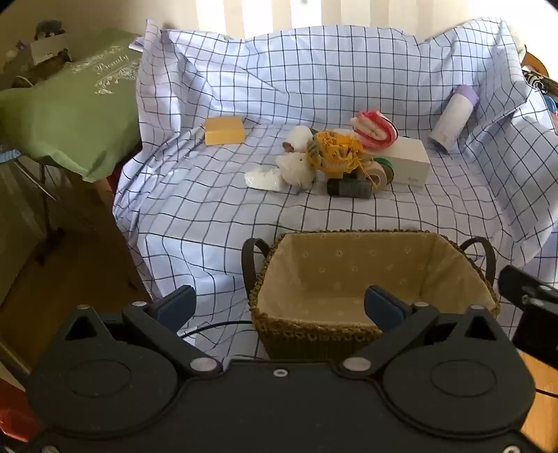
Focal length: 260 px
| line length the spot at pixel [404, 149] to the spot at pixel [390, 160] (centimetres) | 4 |
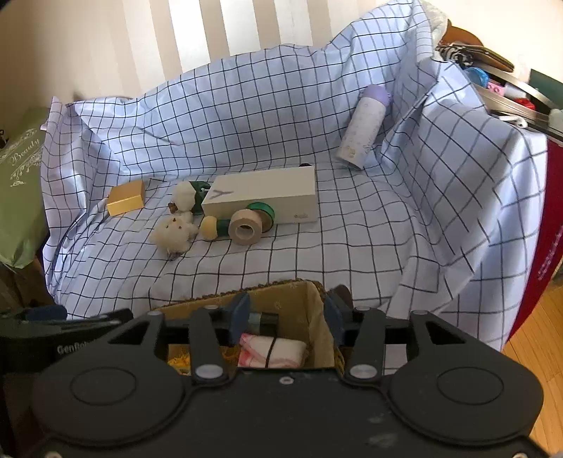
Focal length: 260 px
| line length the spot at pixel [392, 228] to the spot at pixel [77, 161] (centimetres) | 63 |
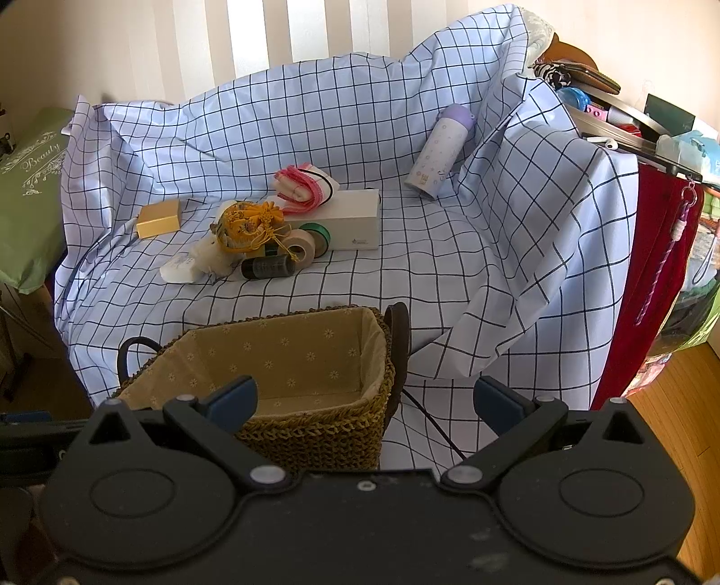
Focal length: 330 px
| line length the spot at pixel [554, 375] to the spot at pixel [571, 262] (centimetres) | 12 |
